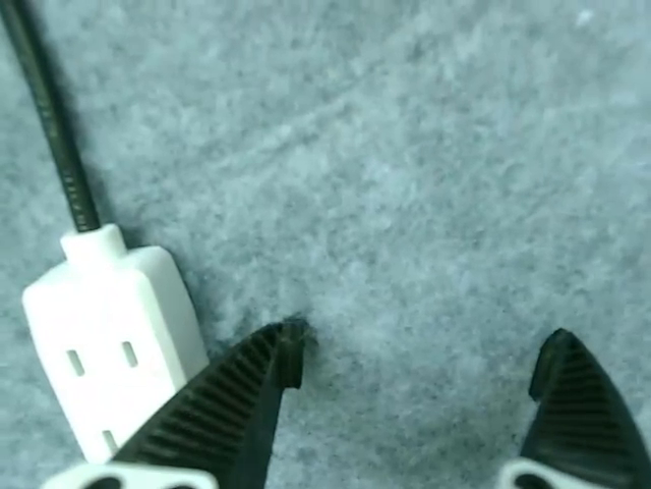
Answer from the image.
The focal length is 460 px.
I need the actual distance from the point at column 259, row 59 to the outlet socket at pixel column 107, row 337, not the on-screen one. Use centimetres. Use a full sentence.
The actual distance between the point at column 259, row 59 and the outlet socket at pixel column 107, row 337 is close to 6.9 centimetres.
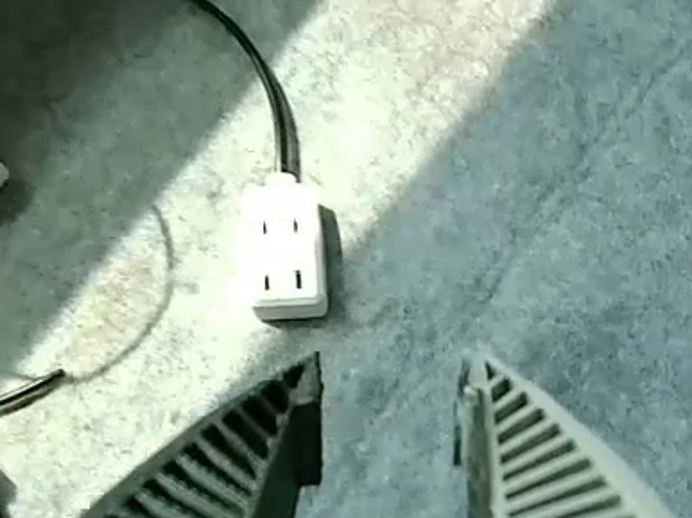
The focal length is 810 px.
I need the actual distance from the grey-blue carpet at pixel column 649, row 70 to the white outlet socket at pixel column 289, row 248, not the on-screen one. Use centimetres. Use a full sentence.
The actual distance between the grey-blue carpet at pixel column 649, row 70 and the white outlet socket at pixel column 289, row 248 is close to 16.4 centimetres.
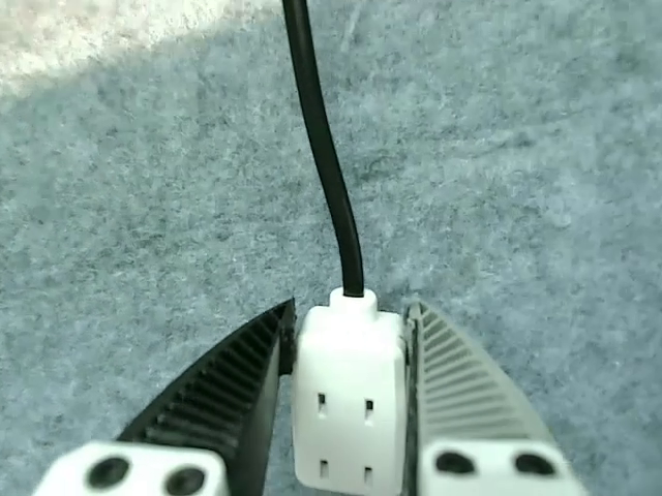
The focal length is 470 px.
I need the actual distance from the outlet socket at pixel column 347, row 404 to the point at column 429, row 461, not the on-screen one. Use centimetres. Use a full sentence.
The actual distance between the outlet socket at pixel column 347, row 404 and the point at column 429, row 461 is close to 4.5 centimetres.
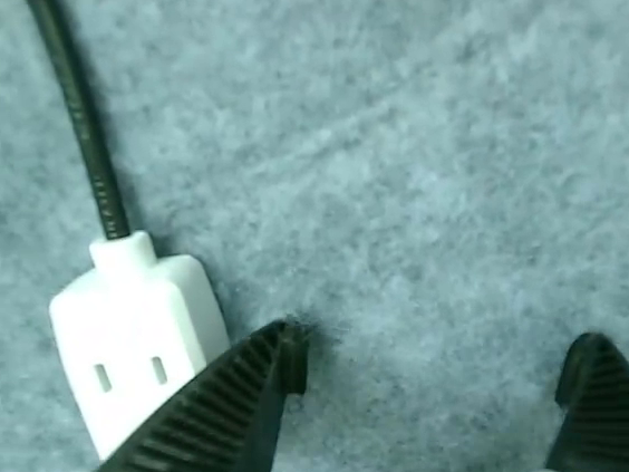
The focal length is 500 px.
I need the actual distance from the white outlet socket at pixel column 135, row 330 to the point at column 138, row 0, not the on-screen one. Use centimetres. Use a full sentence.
The actual distance between the white outlet socket at pixel column 135, row 330 and the point at column 138, row 0 is close to 6.5 centimetres.
